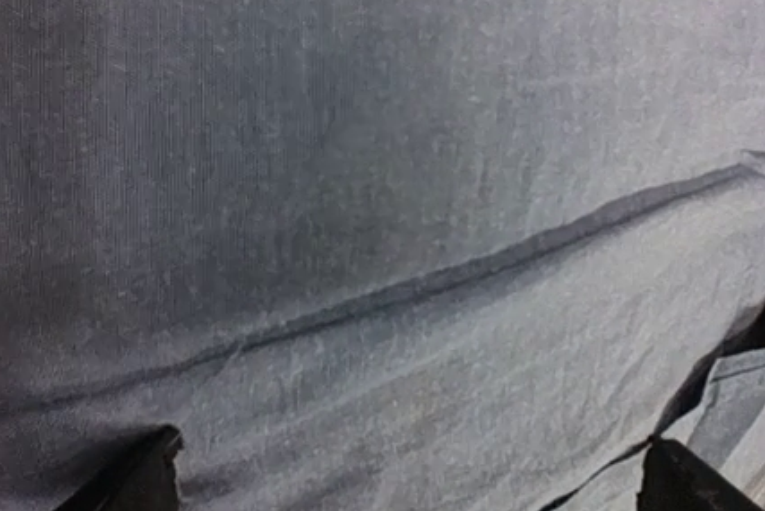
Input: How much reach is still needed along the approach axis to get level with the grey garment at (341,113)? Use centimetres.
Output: 3.2
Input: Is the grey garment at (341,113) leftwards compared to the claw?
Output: yes
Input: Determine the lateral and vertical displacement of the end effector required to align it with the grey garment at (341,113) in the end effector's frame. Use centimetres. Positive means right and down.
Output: -1.1, -5.2
